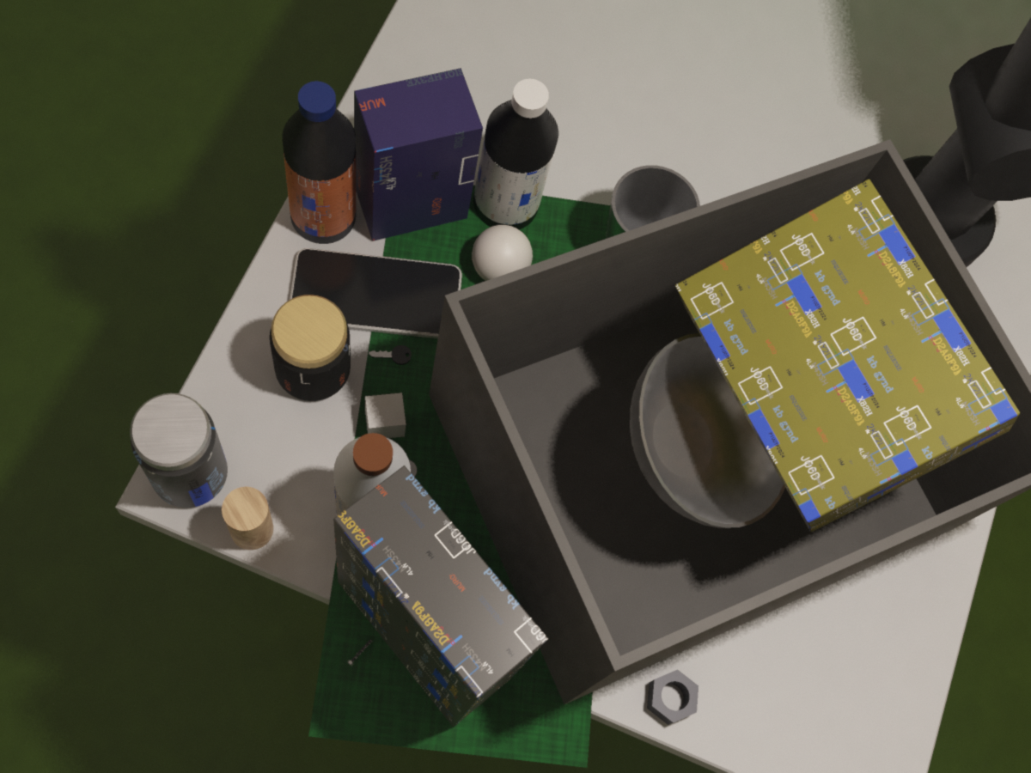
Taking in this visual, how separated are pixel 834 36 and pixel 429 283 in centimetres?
53.6

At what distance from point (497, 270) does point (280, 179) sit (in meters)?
0.877

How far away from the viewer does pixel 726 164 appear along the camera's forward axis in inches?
49.05

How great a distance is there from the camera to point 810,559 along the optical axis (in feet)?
3.631

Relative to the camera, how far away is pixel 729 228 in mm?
1022

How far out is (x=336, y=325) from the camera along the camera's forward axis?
40.66 inches

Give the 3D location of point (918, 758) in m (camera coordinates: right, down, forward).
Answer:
(0.349, 0.322, 1.059)

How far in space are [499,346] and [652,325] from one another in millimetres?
186

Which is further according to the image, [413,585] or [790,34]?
[790,34]

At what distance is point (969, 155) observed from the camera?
3.481 feet

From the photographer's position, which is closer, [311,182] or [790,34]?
[311,182]

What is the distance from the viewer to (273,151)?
1915 mm

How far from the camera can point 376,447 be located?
91.9cm

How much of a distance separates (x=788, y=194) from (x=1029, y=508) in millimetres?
1073

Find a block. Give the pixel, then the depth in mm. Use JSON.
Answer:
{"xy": [386, 415], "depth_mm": 1073}

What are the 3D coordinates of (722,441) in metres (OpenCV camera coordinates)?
(0.176, 0.046, 1.040)

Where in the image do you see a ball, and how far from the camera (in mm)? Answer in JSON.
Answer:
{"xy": [501, 252], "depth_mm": 1119}

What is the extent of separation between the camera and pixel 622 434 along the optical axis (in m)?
1.127

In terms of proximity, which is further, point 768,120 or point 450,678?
point 768,120
